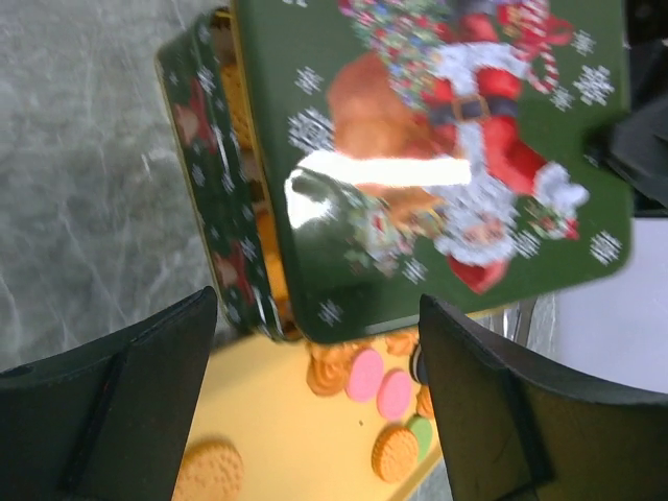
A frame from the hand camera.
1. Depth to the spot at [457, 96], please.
16.9 centimetres
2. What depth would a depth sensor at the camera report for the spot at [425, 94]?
16.6 centimetres
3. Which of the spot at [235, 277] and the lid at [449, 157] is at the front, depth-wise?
the lid at [449, 157]
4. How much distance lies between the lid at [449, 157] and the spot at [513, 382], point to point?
11.7 centimetres
